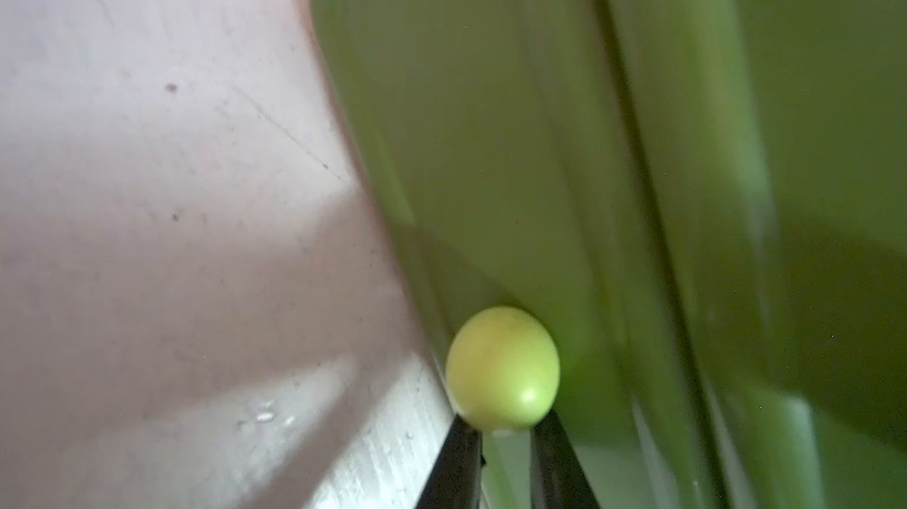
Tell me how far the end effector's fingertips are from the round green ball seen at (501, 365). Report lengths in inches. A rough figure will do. 1 inch.
